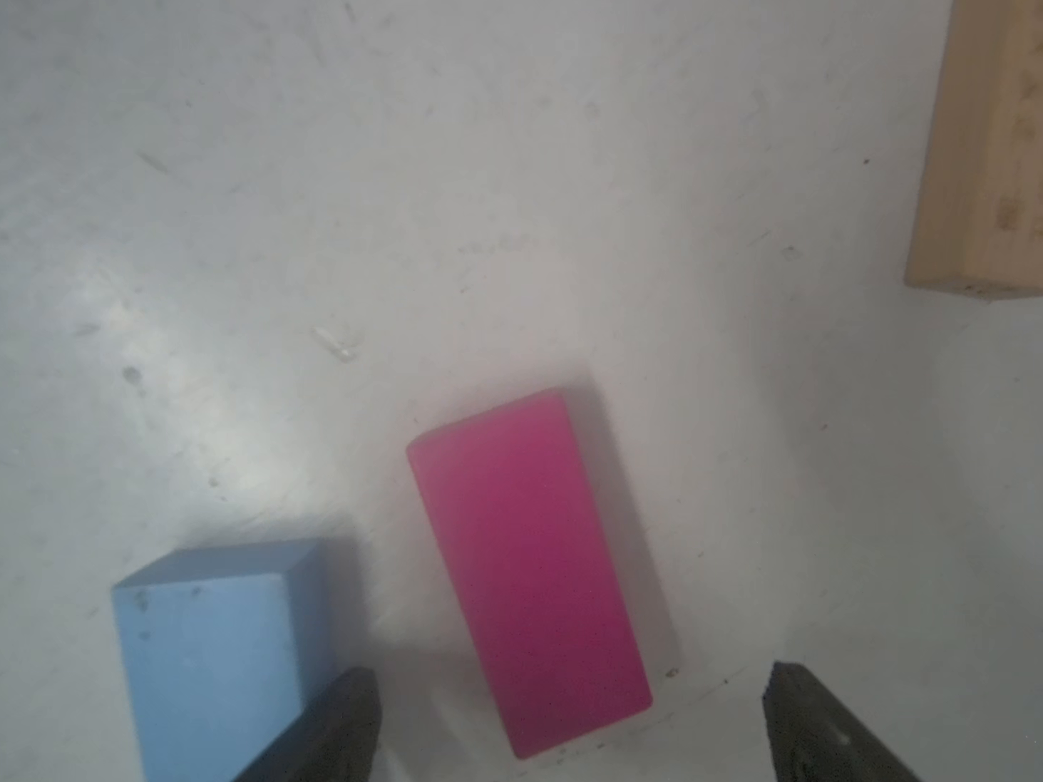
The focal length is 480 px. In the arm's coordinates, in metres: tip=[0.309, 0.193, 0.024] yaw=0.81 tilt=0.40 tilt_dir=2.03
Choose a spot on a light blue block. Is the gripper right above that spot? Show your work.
Light blue block: pixel (222, 616)
Where the gripper would land: (544, 677)
Offset right in the picture ≈ -0.055 m
Offset up in the picture ≈ 0.018 m
Picture right, in the arm's axes = (cos(yaw), sin(yaw)) = (cos(0.81), sin(0.81)) = (0.689, 0.724)
Picture up, in the arm's axes = (-sin(yaw), cos(yaw)) = (-0.724, 0.689)
Move = offset right · picture right + offset up · picture up = -0.055 · (0.689, 0.724) + 0.018 · (-0.724, 0.689) = (-0.051, -0.027) m
Target = tip + move = (0.309, 0.193) + (-0.051, -0.027) = (0.258, 0.166) m
Distance to move = √((-0.051)² + (-0.027)²) = 0.058 m
Lined up (within 0.02 m)? 0.058 ≥ 0.02, so no
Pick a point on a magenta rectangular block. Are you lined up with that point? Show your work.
Magenta rectangular block: pixel (497, 465)
Where the gripper would land: (544, 677)
Offset right in the picture ≈ -0.010 m
Offset up in the picture ≈ 0.041 m
Picture right, in the arm's axes = (cos(yaw), sin(yaw)) = (cos(0.81), sin(0.81)) = (0.689, 0.724)
Picture up, in the arm's axes = (-sin(yaw), cos(yaw)) = (-0.724, 0.689)
Move = offset right · picture right + offset up · picture up = -0.010 · (0.689, 0.724) + 0.041 · (-0.724, 0.689) = (-0.037, 0.021) m
Target = tip + move = (0.309, 0.193) + (-0.037, 0.021) = (0.272, 0.214) m
Distance to move = √((-0.037)² + 0.021²) = 0.043 m
Lined up (within 0.02 m)? 0.043 ≥ 0.02, so no
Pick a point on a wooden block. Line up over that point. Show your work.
Wooden block: pixel (1039, 20)
Where the gripper would land: (544, 677)
Offset right in the picture ≈ 0.086 m
Offset up in the picture ≈ 0.115 m
Picture right, in the arm's axes = (cos(yaw), sin(yaw)) = (cos(0.81), sin(0.81)) = (0.689, 0.724)
Picture up, in the arm's axes = (-sin(yaw), cos(yaw)) = (-0.724, 0.689)
Move = offset right · picture right + offset up · picture up = 0.086 · (0.689, 0.724) + 0.115 · (-0.724, 0.689) = (-0.024, 0.141) m
Target = tip + move = (0.309, 0.193) + (-0.024, 0.141) = (0.285, 0.334) m
Distance to move = √((-0.024)² + 0.141²) = 0.143 m
Lined up before moving (within 0.02 m)? 0.143 ≥ 0.02, so no
